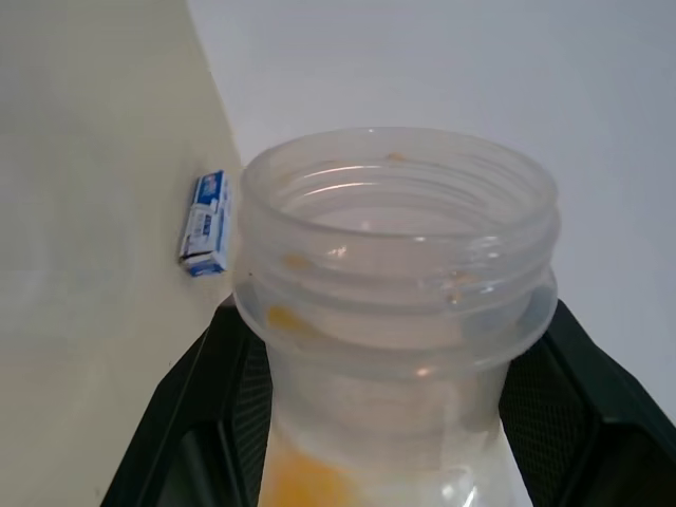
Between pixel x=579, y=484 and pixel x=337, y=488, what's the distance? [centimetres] Measured in 3D, the distance from pixel x=579, y=484 to pixel x=337, y=488 is 4.3 centimeters.
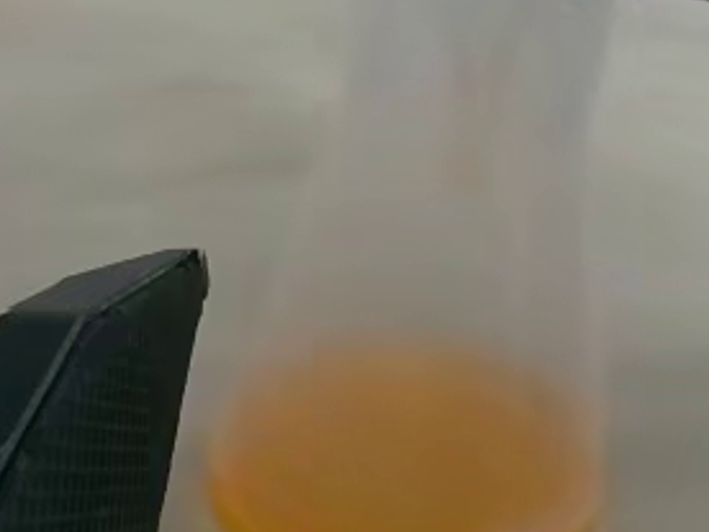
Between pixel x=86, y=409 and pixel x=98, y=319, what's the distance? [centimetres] Measured in 3D, the distance from pixel x=86, y=409 to pixel x=98, y=319 is 0.7 centimeters.
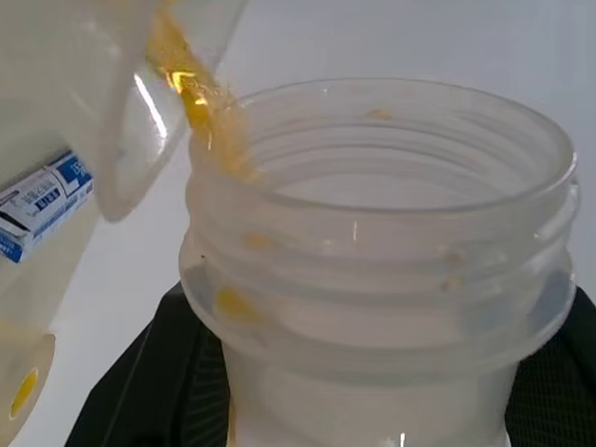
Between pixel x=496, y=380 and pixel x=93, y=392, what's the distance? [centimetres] Measured in 3D, the distance from pixel x=496, y=380 to pixel x=93, y=392 is 5.6 centimeters.
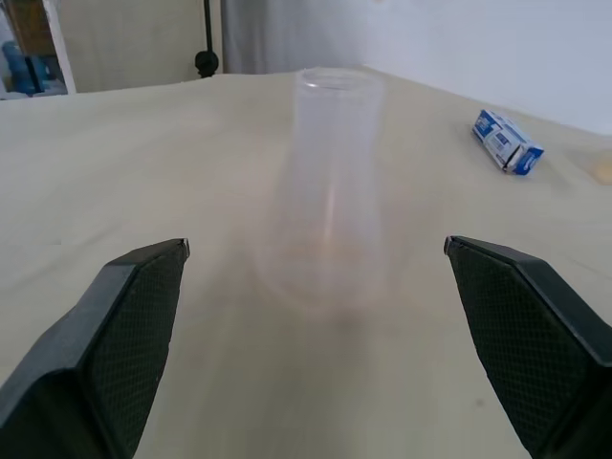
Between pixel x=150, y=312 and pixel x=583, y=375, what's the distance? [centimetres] Measured in 3D, the distance from pixel x=150, y=312 to pixel x=583, y=375 is 7.6 centimeters.
